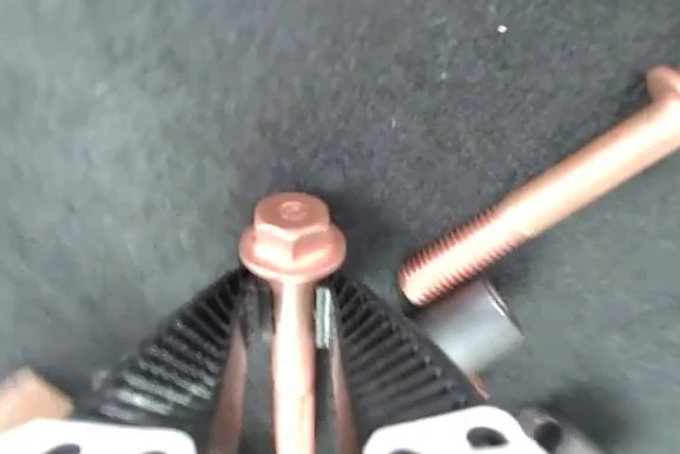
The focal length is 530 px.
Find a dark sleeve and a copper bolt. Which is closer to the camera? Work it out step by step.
Dark sleeve: pixel (469, 324), depth ≈ 13.9 cm
Copper bolt: pixel (292, 248), depth ≈ 11.2 cm
Compare the depths: 11.2 < 13.9
Answer: copper bolt
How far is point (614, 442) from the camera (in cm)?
17.9
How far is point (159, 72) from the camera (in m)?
0.119
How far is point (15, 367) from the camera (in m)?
0.155
